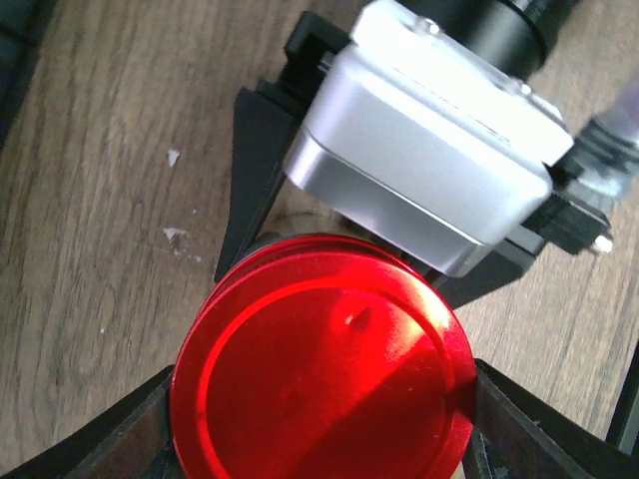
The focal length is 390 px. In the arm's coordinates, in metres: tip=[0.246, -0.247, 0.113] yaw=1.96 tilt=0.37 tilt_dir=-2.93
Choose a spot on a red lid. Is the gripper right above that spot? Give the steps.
Red lid: pixel (324, 364)
Spot straight below the gripper: (326, 385)
Offset right in the picture ≈ -0.001 m
Offset up in the picture ≈ 0.011 m
Picture right, in the arm's axes = (cos(yaw), sin(yaw)) = (cos(1.96), sin(1.96)) = (-0.379, 0.925)
Picture up, in the arm's axes = (-sin(yaw), cos(yaw)) = (-0.925, -0.379)
Move = offset right × picture right + offset up × picture up = -0.001 × (-0.379, 0.925) + 0.011 × (-0.925, -0.379) = (-0.010, -0.005) m
New position = tip + move = (0.246, -0.247) + (-0.010, -0.005) = (0.236, -0.252) m
Distance to move = √((-0.010)² + (-0.005)²) = 0.011 m
Lined up (within 0.02 m)? 0.011 < 0.02, so yes
